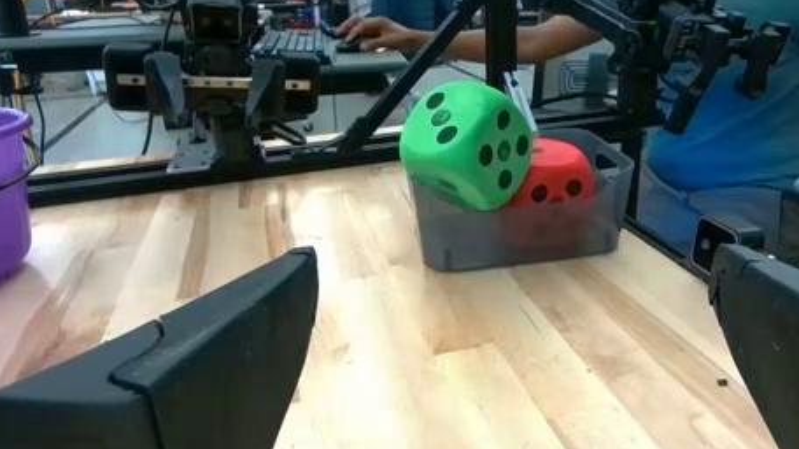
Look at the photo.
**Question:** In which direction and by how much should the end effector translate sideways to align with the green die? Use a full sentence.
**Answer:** The arm's lateral step to align the jaws with the green die is 1.3 cm to the left.

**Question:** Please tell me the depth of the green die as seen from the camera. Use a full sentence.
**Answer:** The distance between the lens and the green die is 41.9 cm.

